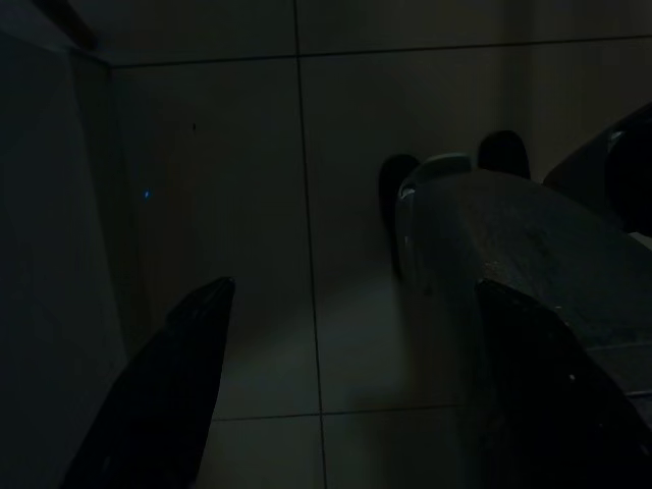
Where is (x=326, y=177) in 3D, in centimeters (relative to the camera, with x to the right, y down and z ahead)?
(0.3, -10.1, 61.0)

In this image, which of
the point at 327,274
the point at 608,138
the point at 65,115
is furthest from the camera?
the point at 327,274

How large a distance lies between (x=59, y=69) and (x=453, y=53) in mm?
516

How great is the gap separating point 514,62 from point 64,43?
60.6 centimetres

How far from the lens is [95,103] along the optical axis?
55.3 centimetres

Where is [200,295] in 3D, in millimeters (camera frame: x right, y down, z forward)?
(-30, 12, 97)

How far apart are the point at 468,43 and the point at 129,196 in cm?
53.8

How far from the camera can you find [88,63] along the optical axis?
1.775ft

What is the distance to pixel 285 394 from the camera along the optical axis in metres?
0.721

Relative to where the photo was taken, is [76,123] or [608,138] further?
[76,123]

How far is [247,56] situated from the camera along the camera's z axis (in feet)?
1.854

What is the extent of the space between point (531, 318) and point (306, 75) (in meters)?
0.556

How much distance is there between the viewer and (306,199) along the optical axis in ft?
2.028

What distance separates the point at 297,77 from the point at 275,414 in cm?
56.4

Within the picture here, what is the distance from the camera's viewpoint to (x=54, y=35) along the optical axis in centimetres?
50.5

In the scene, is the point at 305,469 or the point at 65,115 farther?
the point at 305,469

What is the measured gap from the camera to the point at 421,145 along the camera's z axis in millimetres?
601

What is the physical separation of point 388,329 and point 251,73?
0.450 m

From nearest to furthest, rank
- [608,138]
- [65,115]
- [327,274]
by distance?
[608,138] < [65,115] < [327,274]

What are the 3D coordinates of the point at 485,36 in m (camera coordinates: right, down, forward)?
(0.226, -0.295, 0.569)

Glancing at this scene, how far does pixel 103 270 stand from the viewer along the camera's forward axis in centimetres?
56.4

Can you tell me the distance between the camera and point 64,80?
501mm

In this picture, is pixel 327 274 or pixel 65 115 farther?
pixel 327 274
